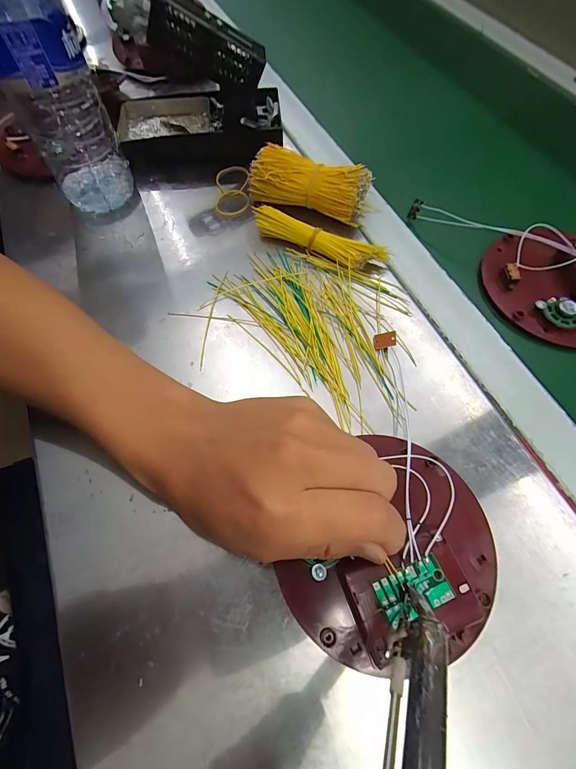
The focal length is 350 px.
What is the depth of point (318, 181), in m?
0.290
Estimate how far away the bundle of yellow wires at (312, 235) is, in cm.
29.4
